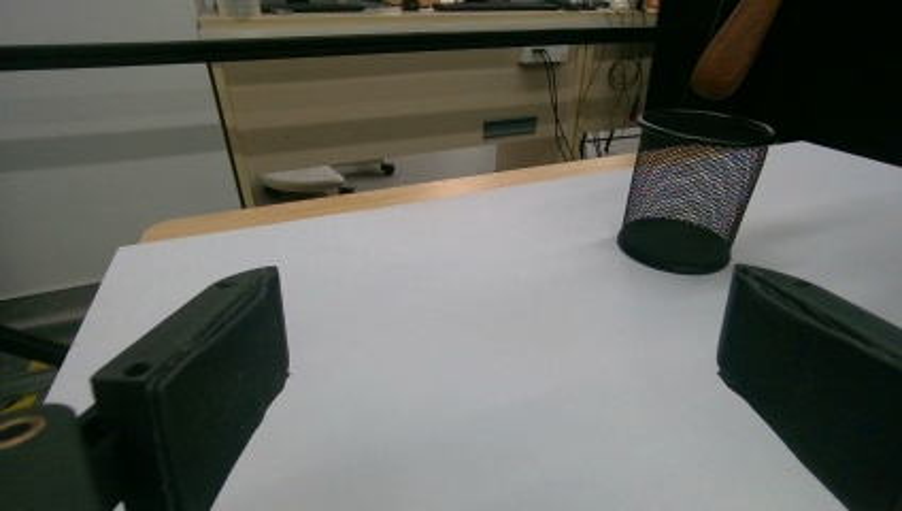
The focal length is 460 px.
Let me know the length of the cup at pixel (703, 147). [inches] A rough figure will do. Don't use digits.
Five inches
